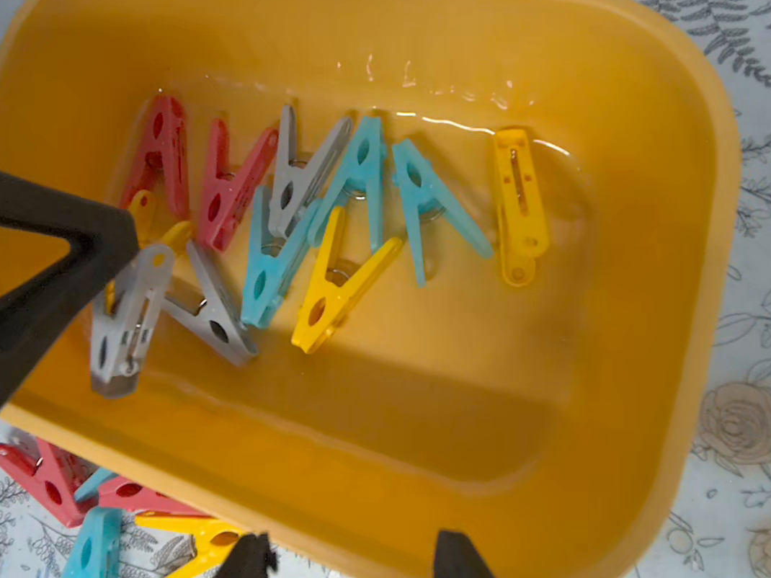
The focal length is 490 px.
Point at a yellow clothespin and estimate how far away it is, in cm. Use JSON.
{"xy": [523, 231], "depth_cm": 18.6}
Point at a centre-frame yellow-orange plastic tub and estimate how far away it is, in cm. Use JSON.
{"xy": [494, 411], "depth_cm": 18.6}
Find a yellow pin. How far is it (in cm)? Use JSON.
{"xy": [206, 534], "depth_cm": 19.2}
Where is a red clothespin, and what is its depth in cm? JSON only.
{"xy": [230, 189], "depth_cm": 21.3}
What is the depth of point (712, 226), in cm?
12.1
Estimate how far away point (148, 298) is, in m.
0.190
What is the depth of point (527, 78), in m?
0.178
